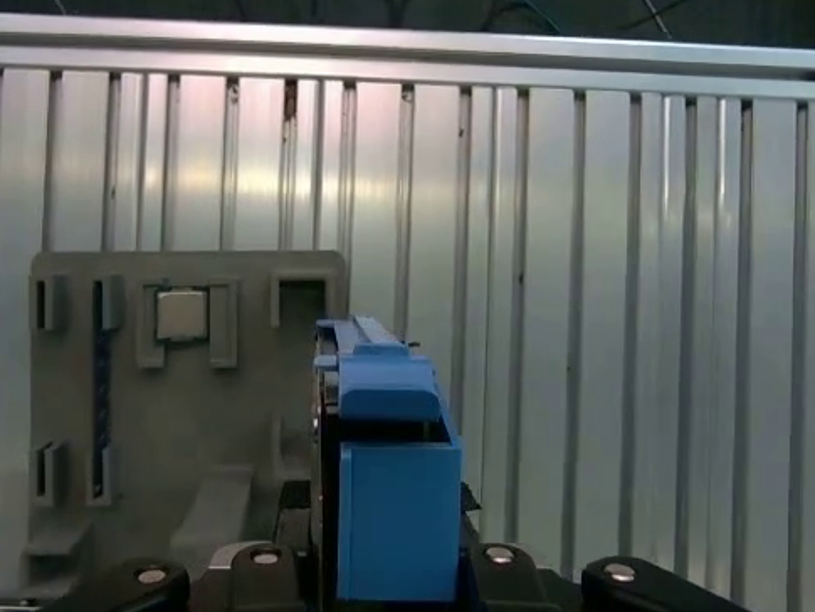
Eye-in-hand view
lens-to-processor chip distance: 43 centimeters
the grey parts fixture distance to camera: 44 centimeters
the processor chip span across: 3 centimeters
the processor chip near (180, 316) distance from the disk near (389, 493): 34 centimeters
the memory module range from camera: 43 centimeters
